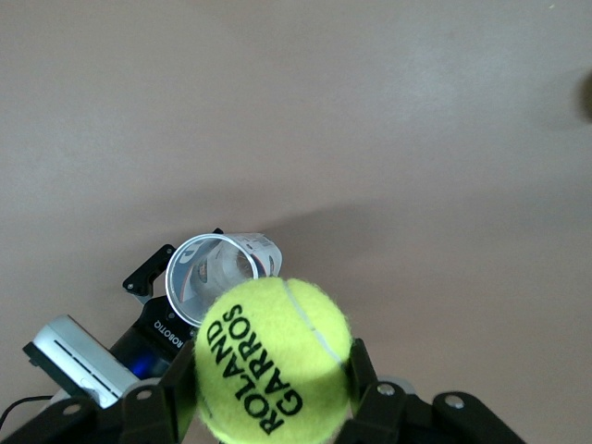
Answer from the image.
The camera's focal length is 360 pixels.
Input: I'd like to know the distance between the surface at [1, 245] and the surface at [283, 133].
Output: about 438 mm
Input: Give a pixel on a yellow tennis ball, and its distance along the optical axis in mm.
Output: [275, 369], 120 mm
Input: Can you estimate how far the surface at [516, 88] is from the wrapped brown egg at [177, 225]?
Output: no wrapped brown egg in view
